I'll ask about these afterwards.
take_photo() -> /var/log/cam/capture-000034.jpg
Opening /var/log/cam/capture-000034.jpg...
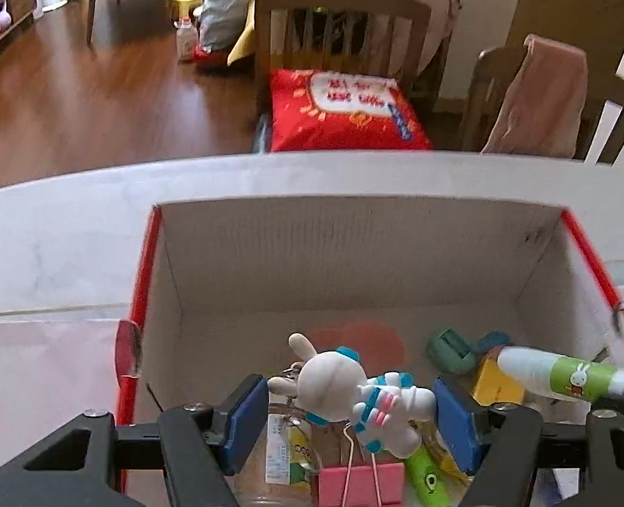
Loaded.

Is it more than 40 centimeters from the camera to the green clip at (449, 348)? No.
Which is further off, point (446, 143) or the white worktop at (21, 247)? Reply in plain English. Between the white worktop at (21, 247) and point (446, 143), the one that lies farther from the camera is point (446, 143).
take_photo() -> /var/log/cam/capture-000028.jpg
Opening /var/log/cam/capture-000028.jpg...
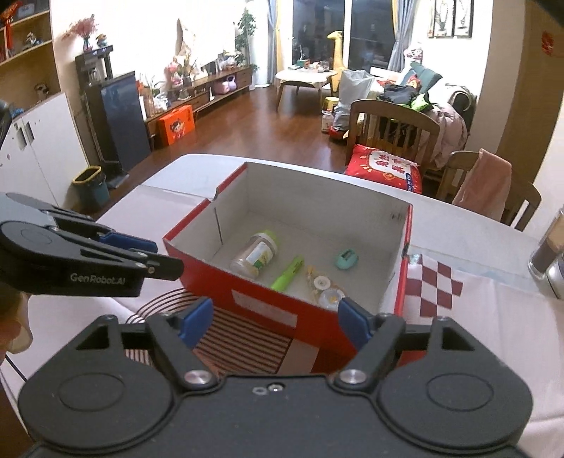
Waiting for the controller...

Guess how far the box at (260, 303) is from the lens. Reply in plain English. The camera sees the box at (260, 303) at a depth of 28.2 centimeters.
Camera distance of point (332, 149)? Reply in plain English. Point (332, 149) has a depth from the camera of 232.6 centimeters.
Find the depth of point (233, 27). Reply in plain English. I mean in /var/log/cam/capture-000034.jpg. The z-distance from the camera to point (233, 27) is 212.9 centimeters.
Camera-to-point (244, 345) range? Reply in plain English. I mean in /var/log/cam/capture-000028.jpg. The camera sees point (244, 345) at a depth of 31.3 centimeters.
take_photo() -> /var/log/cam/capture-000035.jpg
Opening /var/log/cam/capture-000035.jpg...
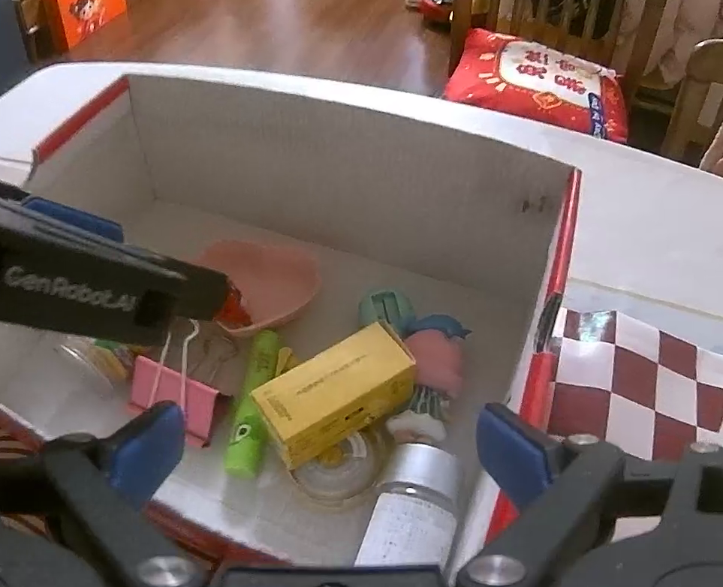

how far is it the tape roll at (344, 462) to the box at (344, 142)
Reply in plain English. The estimated distance from the box at (344, 142) to the tape roll at (344, 462) is 16.7 centimeters.
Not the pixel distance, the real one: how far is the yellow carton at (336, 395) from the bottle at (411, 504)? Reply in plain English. Straight-line distance, the yellow carton at (336, 395) to the bottle at (411, 504): 5.7 centimeters.
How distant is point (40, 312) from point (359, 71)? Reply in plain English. Taking depth into account, point (359, 71) and point (40, 312) are 210.3 centimeters apart.
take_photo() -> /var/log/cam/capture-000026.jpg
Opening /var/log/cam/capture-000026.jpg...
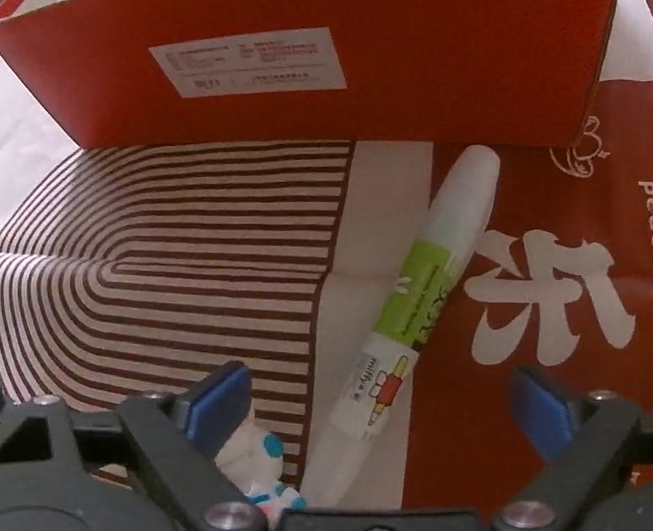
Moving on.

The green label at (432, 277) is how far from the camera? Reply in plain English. In camera coordinates, the green label at (432, 277) has a depth of 16.3 centimeters.
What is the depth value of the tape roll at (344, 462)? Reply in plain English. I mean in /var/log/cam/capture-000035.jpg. Looking through the camera, the tape roll at (344, 462) is about 25.3 centimeters away.
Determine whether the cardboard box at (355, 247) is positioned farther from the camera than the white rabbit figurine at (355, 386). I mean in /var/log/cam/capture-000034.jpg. Yes.
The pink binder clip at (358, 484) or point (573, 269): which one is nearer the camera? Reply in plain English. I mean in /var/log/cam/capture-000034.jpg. From the camera's viewpoint, the closer of the pink binder clip at (358, 484) and point (573, 269) is the pink binder clip at (358, 484).
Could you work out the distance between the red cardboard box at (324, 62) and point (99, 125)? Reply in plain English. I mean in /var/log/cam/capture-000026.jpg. distance from the red cardboard box at (324, 62) to point (99, 125) is roughly 14.4 centimeters
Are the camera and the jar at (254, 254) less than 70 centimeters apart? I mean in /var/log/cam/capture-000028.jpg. Yes.
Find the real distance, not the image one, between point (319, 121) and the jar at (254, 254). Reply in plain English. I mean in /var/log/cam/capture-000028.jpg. The jar at (254, 254) lies at a distance from point (319, 121) of about 293.9 centimeters.
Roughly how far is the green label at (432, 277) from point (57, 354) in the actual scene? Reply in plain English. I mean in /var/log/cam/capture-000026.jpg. The straight-line distance between the green label at (432, 277) and point (57, 354) is 17.9 centimeters.
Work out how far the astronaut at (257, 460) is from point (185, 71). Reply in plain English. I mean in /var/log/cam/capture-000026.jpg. As the crow flies, the astronaut at (257, 460) to point (185, 71) is 15.8 centimeters.
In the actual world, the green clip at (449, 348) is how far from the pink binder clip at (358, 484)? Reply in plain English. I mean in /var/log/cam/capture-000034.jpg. Measured in 3D, the distance from the green clip at (449, 348) to the pink binder clip at (358, 484) is 11.8 centimeters.
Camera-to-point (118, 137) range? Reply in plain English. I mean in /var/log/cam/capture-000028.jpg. The distance from the camera to point (118, 137) comes out to 186.7 centimeters.
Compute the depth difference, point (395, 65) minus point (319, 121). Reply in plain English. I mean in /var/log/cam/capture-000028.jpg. Seen from the camera, point (395, 65) lies further off than point (319, 121) by about 46.8 centimeters.
